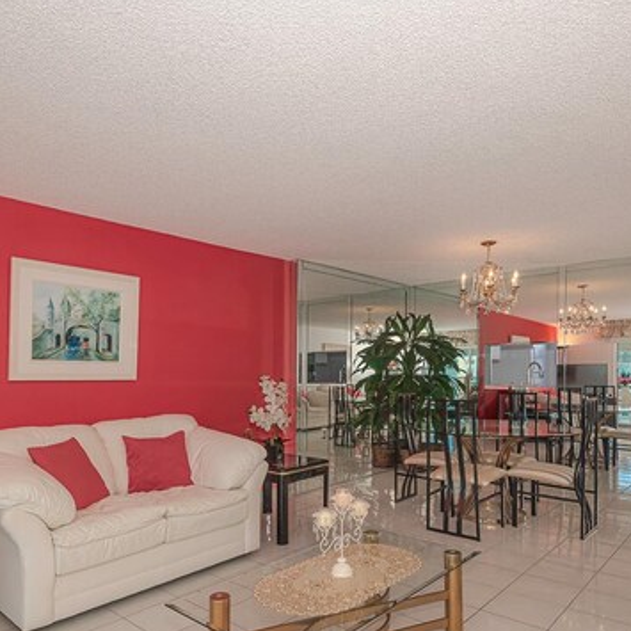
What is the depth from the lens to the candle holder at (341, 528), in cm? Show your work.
Opposite edges: (352, 492), (330, 574)
Physical span across the view ≈ 38.4 cm
Apparent span = √((352 − 330)² + (574 − 492)²) = 85 px
Focal length ≈ 520 px
Distance from the camera = focal length × physical span / apparent span = 520 × 38.4 / 85 = 234.9 cm
